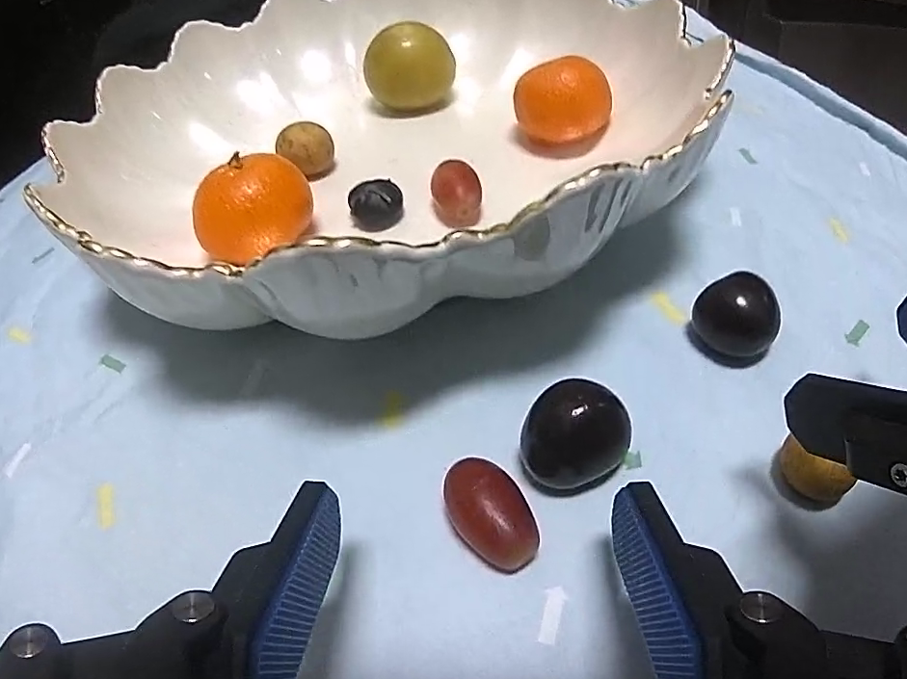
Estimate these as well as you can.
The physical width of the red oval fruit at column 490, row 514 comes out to 0.7 inches.
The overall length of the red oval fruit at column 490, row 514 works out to 1.2 inches.
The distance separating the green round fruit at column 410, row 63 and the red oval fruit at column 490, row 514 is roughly 8.8 inches.
